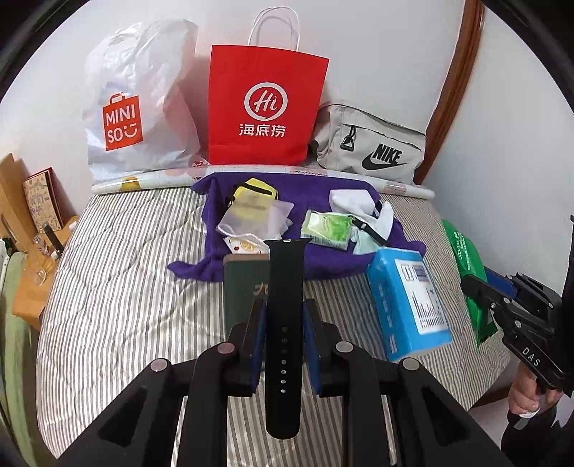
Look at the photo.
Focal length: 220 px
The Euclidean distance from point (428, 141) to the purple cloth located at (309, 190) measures 22 in.
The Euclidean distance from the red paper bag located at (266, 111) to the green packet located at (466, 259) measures 16 in.
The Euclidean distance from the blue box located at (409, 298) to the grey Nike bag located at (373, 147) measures 15 in.
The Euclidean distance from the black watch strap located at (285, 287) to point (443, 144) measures 32 in.
